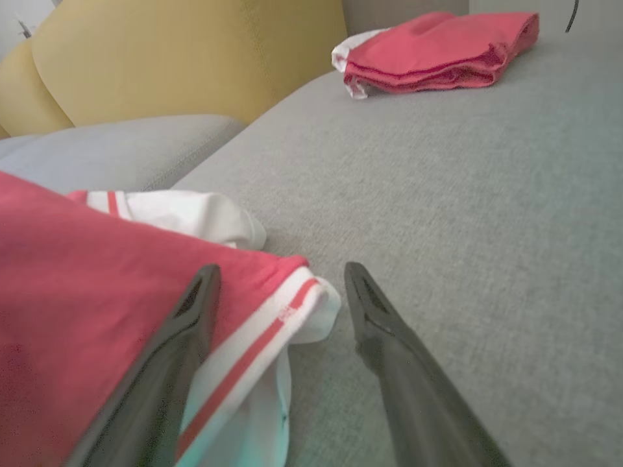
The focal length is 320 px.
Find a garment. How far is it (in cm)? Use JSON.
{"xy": [446, 50], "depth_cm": 27.1}
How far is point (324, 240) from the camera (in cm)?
17.5
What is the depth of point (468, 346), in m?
0.113
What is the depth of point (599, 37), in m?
0.275
